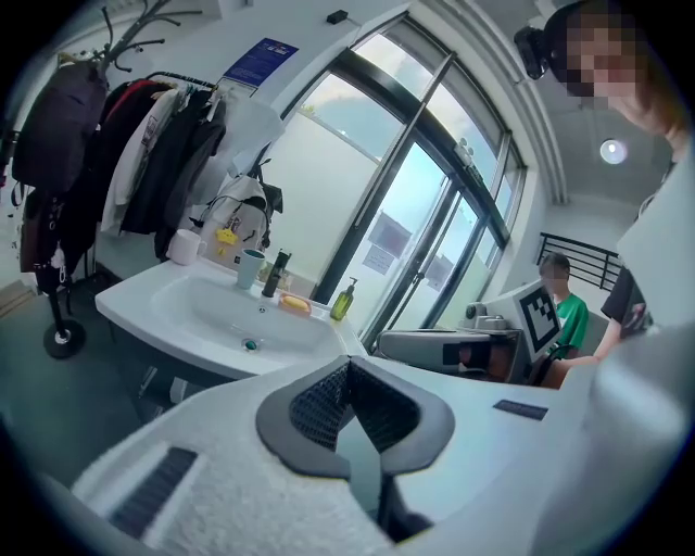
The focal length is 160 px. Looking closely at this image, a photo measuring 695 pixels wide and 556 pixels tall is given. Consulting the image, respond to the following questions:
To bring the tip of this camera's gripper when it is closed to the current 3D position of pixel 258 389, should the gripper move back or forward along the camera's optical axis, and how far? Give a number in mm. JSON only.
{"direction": "back", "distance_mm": 47}

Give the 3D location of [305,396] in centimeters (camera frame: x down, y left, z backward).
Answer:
(5.6, 1.9, -6.4)

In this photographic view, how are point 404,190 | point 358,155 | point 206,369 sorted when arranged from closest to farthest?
1. point 206,369
2. point 358,155
3. point 404,190

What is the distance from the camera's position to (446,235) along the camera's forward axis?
69.81 inches

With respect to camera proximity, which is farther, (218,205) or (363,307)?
(363,307)

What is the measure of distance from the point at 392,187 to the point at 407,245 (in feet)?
2.020

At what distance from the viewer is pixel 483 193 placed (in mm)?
1712

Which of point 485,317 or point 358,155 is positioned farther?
point 358,155

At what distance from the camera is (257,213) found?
662 mm

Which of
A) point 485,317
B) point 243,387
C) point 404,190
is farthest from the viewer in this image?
point 404,190

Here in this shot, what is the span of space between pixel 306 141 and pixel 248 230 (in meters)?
0.984

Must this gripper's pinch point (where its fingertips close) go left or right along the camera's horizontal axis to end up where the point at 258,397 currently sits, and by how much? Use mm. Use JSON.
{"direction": "left", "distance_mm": 47}

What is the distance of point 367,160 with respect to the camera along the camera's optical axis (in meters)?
1.278

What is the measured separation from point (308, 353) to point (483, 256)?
2972 millimetres

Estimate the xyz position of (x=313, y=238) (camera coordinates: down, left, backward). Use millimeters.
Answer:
(-316, 289, -1341)

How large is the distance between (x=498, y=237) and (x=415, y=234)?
195.1 centimetres

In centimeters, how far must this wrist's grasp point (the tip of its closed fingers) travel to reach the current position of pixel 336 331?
49.4

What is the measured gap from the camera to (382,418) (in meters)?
0.072

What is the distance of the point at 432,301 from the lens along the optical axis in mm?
2045

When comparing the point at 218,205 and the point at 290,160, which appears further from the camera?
the point at 290,160

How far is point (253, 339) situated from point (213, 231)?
18.12 inches

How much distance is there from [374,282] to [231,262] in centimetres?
131.8

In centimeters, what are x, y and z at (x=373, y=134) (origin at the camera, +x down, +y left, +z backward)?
(-130.1, -23.1, -121.7)

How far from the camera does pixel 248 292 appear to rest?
0.500 m

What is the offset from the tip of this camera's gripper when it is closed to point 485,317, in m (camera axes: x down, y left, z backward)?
(-0.010, -0.136, -0.029)

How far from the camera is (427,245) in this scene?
1.692 meters

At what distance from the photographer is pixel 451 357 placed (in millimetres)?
118
